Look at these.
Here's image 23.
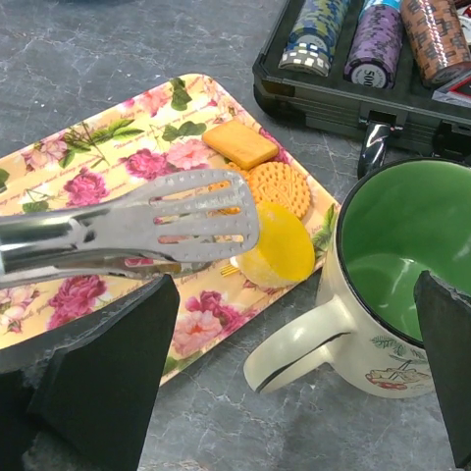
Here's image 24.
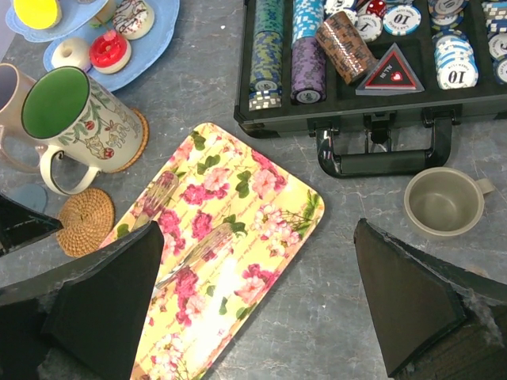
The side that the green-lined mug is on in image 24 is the left.
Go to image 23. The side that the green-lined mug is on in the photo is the right.
